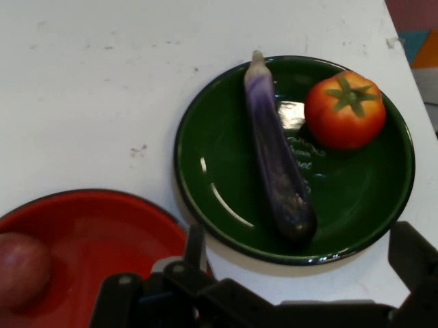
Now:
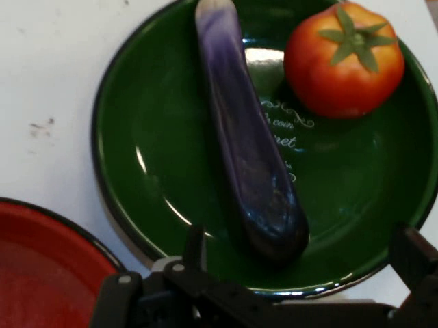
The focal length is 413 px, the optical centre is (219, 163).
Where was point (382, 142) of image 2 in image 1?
[374, 167]
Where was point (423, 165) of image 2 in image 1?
[399, 181]
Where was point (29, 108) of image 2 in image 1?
[130, 139]
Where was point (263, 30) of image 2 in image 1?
[291, 89]
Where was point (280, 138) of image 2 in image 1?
[301, 162]
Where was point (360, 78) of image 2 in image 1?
[353, 121]
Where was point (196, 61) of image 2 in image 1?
[243, 109]
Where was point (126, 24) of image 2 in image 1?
[195, 84]
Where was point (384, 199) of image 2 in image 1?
[373, 206]
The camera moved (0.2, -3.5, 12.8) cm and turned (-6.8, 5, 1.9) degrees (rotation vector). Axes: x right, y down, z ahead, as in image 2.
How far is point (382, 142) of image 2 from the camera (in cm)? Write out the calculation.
Same point in image 1: (374, 167)
Lens distortion: small
Corrected for the turn = (374, 167) rotated by (6.8, -5, -1.9) degrees = (334, 114)
Shift in x = 334 - 382 = -48 px
Pixels from centre = 334 - 219 = 115 px
Depth = (focal length * move right - pixels from centre * move ahead) / shift = (413 * 0.2 - 115 * 12.8) / (-48) = (82.6 - 1472) / (-48) = -1389.4 / (-48) = 28.9 cm
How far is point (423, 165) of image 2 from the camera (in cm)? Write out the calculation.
Same point in image 1: (399, 181)
Lens distortion: small
Corrected for the turn = (399, 181) rotated by (6.8, -5, -1.9) degrees = (358, 127)
Shift in x = 358 - 423 = -65 px
Pixels from centre = 358 - 219 = 139 px
Depth = (focal length * move right - pixels from centre * move ahead) / shift = (413 * 0.2 - 139 * 12.8) / (-65) = (82.6 - 1779.2) / (-65) = -1696.6 / (-65) = 26.1 cm
